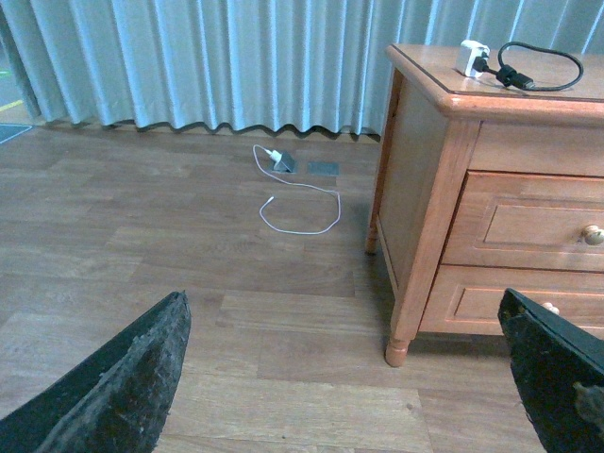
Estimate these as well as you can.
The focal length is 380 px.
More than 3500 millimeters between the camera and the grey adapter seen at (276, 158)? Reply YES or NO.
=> NO
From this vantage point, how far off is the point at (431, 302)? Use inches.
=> ~23.8 inches
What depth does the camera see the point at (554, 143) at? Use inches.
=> ~17.6 inches
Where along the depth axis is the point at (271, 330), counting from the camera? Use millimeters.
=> ~788 millimeters
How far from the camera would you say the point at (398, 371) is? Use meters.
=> ~0.707 meters
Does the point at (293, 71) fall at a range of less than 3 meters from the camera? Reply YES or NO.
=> YES
